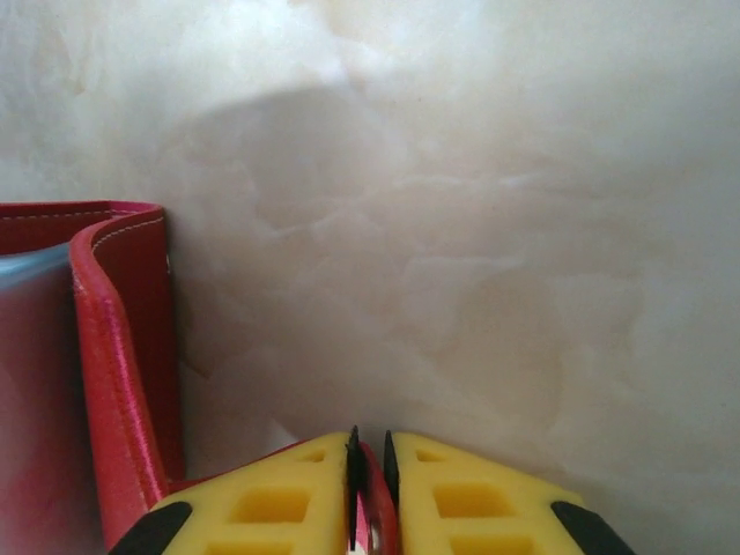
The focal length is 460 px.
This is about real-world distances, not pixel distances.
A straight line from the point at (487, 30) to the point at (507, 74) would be 0.7 cm long.
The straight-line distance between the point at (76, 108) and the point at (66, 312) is 9.6 cm.
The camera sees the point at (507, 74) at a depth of 6.6 cm.
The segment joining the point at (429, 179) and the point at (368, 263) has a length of 2.0 cm.
